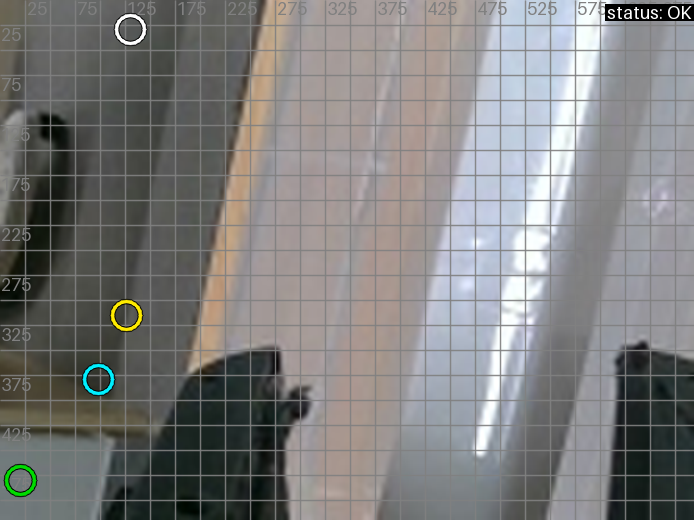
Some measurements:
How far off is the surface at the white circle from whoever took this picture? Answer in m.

1.77

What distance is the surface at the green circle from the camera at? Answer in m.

1.41

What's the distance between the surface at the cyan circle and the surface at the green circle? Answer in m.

0.30

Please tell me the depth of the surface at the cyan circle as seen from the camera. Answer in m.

1.68

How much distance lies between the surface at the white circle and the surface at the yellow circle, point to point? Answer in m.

0.50

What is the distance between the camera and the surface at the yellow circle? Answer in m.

1.65

